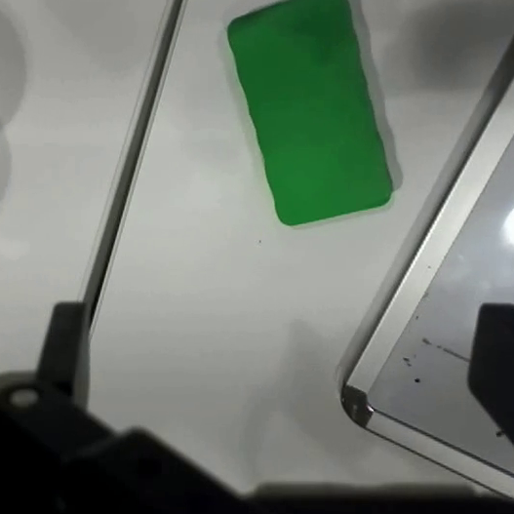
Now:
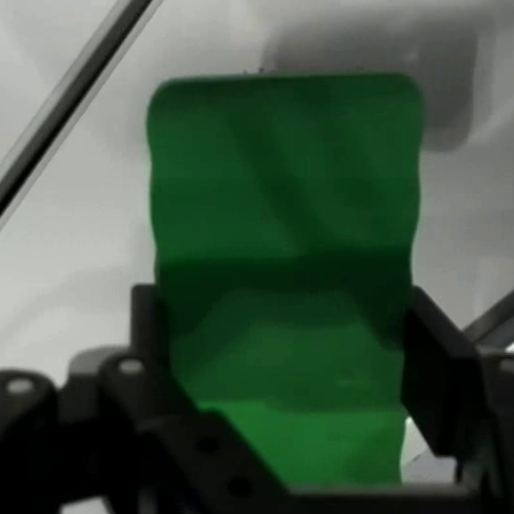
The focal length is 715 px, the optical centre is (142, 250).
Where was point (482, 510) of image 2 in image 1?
on the gripper
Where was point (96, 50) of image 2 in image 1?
[143, 108]
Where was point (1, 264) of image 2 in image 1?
[127, 261]
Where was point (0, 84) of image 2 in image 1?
[94, 148]
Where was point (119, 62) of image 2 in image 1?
[158, 111]
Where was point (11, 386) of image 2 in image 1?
on the gripper
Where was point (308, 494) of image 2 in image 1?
on the gripper
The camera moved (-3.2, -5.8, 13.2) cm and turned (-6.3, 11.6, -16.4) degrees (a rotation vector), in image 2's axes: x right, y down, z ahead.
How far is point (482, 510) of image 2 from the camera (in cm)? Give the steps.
Match in image 1: it moves with the camera, so can't triangulate
Depth ≈ 9.2 cm
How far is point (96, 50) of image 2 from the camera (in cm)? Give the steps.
Match in image 1: (143, 108)
Lens distortion: small
Corrected for the turn = (143, 108) rotated by (6.3, -11.6, 16.4) degrees = (50, 7)
Parallax in x = 50 − 96 = -46 px
Pixels from centre = 50 − 142 = -92 px
Depth = (focal length × move right − pixels from centre × move ahead) / parallax = (715 × (-3.2) − (-92) × 13.2) / (-46) = (-2288 − (-1214.4)) / (-46) = -1073.6 / (-46) = 23.3 cm
